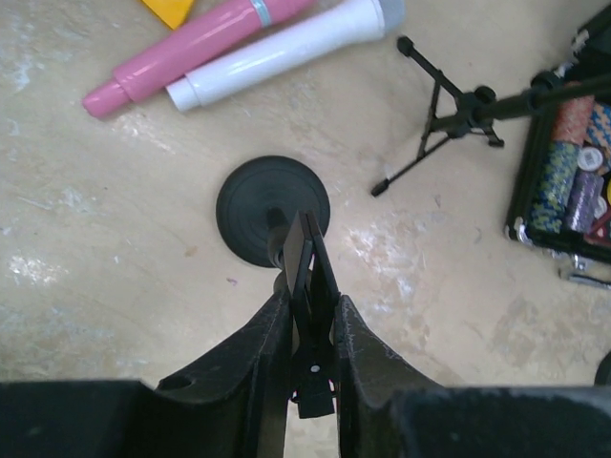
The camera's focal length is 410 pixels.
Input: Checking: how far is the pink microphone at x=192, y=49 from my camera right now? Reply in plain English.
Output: I'd estimate 35.8 cm.
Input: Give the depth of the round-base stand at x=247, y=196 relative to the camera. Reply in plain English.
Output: About 39.4 cm.
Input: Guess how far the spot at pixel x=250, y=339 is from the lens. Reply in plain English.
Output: About 9.9 cm.
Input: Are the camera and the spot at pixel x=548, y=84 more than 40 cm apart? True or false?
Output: False
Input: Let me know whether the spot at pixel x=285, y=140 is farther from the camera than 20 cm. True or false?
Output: True
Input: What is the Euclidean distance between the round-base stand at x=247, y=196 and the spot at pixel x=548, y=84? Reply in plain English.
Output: Around 26.6 cm.
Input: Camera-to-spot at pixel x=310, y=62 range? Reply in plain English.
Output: Approximately 41.0 cm.
